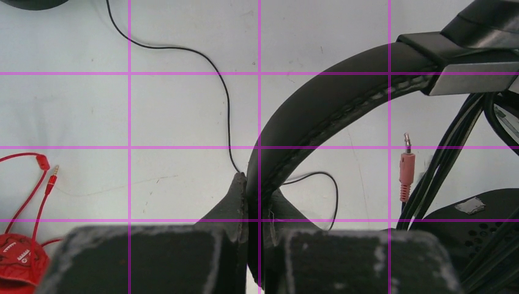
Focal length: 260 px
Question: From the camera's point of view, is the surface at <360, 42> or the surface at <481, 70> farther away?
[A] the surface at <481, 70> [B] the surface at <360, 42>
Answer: [B] the surface at <360, 42>

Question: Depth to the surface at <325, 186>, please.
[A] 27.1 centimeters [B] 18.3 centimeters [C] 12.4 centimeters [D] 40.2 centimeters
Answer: [D] 40.2 centimeters

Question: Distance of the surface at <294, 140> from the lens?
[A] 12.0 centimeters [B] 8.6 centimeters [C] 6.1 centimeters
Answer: [B] 8.6 centimeters

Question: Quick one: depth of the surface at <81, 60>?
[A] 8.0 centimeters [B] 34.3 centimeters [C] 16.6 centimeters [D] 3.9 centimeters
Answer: [B] 34.3 centimeters

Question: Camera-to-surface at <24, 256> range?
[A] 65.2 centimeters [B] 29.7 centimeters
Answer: [B] 29.7 centimeters

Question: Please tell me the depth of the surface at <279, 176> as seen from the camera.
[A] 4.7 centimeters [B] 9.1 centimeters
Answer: [B] 9.1 centimeters

